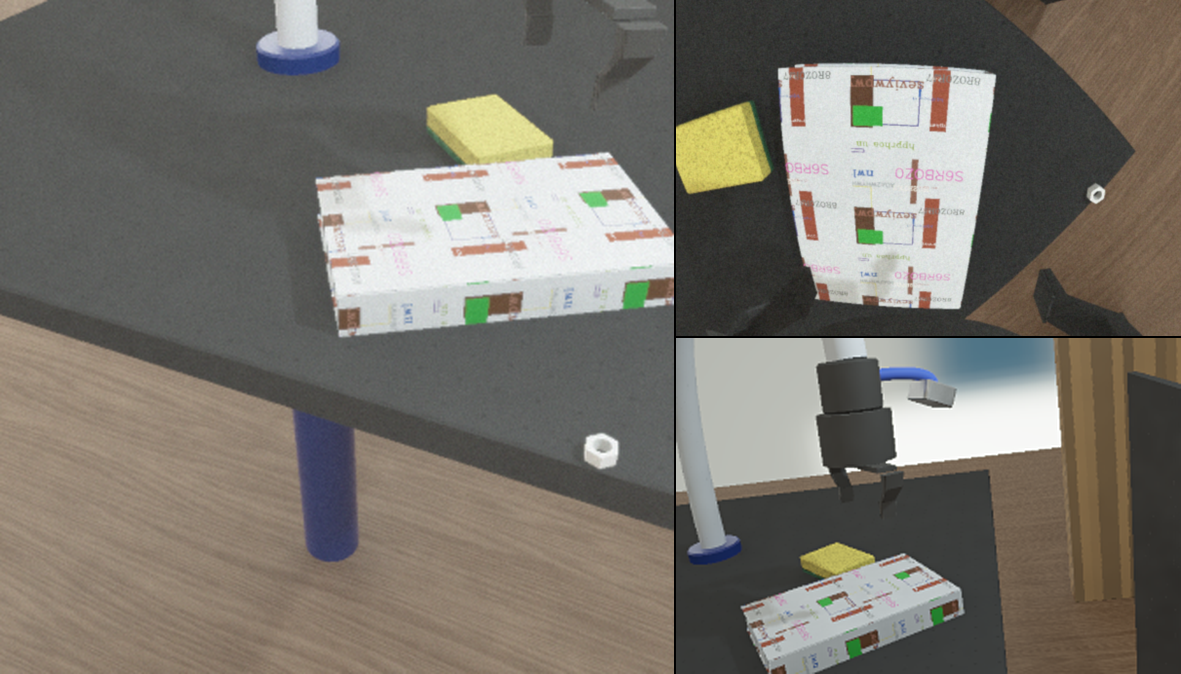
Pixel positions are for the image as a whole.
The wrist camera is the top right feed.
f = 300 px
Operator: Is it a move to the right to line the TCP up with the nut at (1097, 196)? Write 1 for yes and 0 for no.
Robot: 1
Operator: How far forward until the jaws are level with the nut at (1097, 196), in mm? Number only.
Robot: 148
